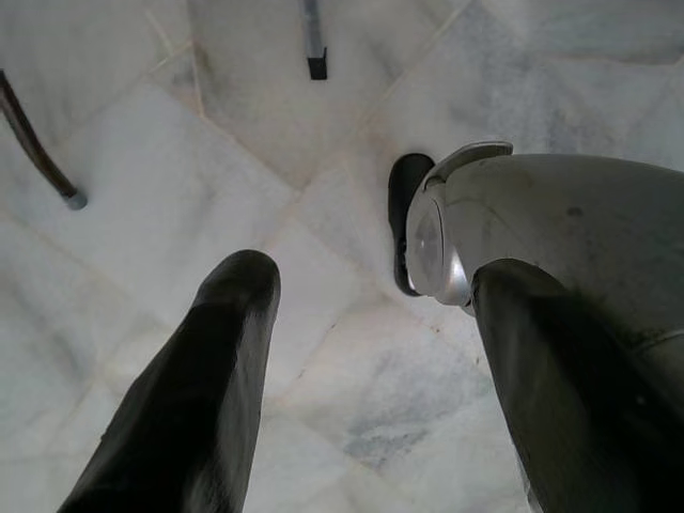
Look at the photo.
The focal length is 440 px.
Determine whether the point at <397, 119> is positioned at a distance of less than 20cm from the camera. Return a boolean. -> false
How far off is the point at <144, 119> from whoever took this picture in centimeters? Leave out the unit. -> 57.8
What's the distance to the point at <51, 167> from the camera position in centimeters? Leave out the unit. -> 54.8
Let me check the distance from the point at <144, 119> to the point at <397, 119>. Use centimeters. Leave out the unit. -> 33.6
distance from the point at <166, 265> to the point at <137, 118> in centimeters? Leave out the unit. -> 20.4
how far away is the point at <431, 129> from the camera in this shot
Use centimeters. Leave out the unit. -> 56.3
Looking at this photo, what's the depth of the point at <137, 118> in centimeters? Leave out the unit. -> 57.8
